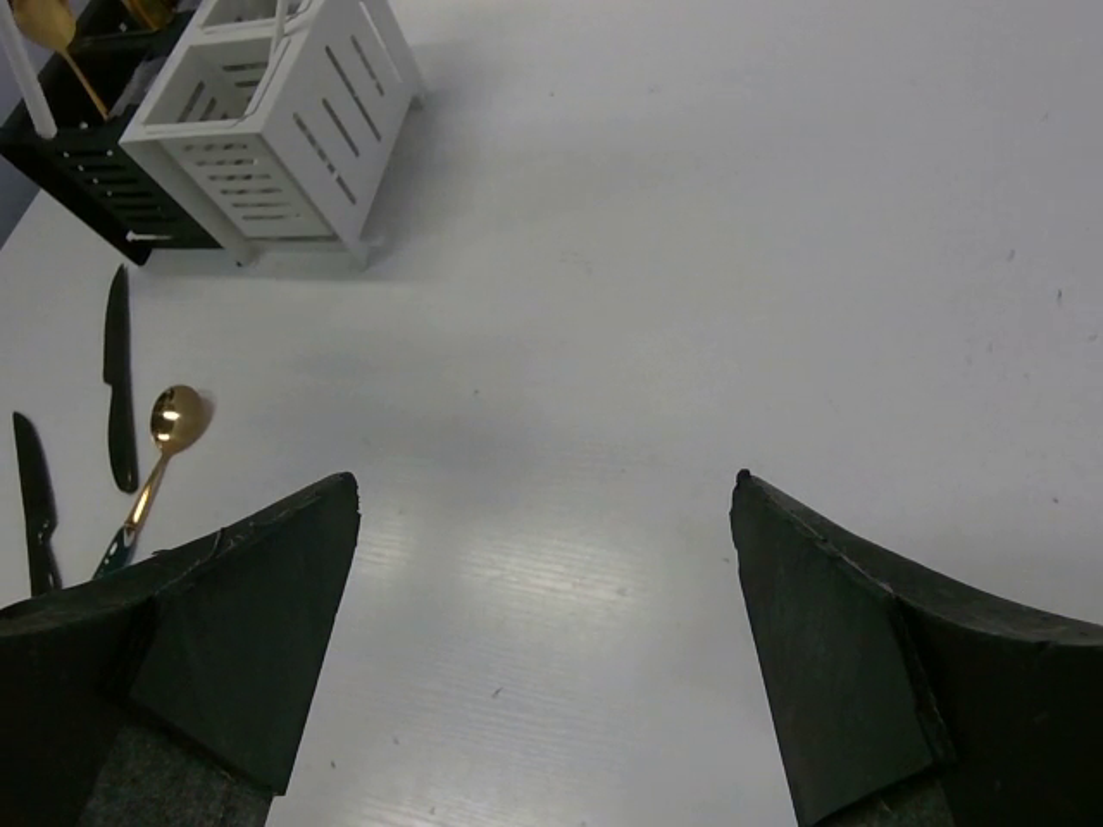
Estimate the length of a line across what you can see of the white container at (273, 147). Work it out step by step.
True span ≈ 17.9 cm
Opposite edges: (128, 128), (397, 132)
Apparent span = √((397 − 128)² + (132 − 128)²) = 269 px
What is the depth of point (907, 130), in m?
0.451
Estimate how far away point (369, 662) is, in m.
0.372
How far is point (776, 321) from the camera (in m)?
0.410
